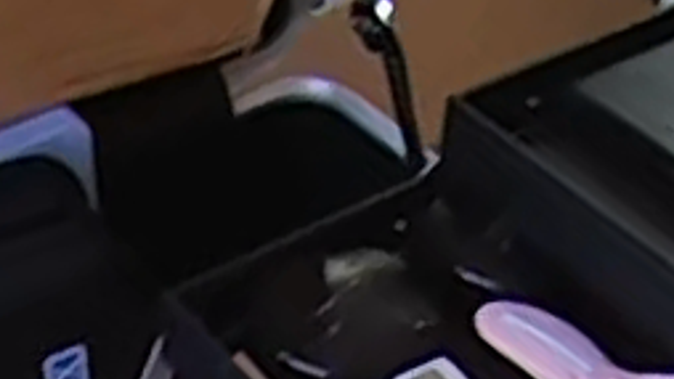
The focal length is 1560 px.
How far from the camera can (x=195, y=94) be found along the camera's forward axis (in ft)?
2.03

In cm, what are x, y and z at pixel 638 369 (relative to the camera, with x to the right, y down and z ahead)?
(9.7, 5.8, 50.3)

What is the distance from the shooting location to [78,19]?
0.54m

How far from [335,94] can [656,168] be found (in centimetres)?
15.5

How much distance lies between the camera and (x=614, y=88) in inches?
22.29

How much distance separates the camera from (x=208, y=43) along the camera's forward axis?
0.58m

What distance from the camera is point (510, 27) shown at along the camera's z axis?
1.73 meters

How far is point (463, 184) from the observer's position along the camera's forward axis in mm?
552

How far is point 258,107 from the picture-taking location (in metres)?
0.64

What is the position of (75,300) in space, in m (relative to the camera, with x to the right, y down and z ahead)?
(-0.090, 0.038, 0.539)

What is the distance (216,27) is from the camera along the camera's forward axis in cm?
57.9

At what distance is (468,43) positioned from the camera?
1740 mm

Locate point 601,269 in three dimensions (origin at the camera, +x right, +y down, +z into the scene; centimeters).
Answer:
(8.6, 2.6, 51.0)
